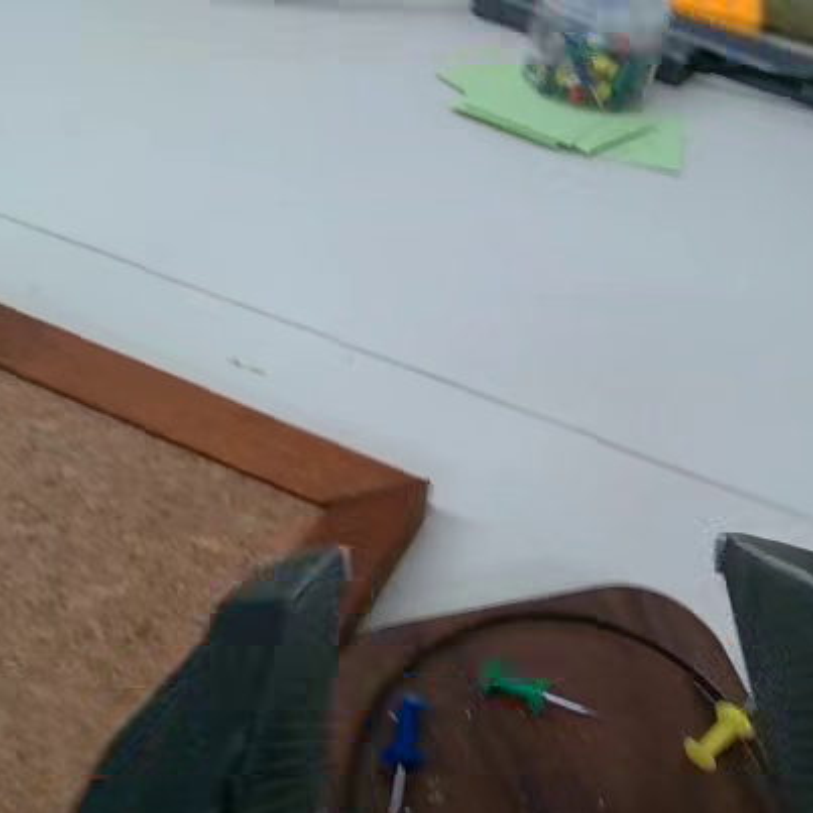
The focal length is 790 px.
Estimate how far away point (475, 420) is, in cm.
21.8
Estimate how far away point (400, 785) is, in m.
0.137
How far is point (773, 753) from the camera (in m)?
0.093
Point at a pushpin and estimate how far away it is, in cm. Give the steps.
Position in the image: (731, 727)
Endpoints: (693, 762), (744, 710)
Apparent size = √((744 - 693)² + (762 - 710)²) = 73 px
Real size ≈ 1.4 cm
Depth = focal length × real size / apparent size = 790 × 1.4 / 73 = 15.2 cm
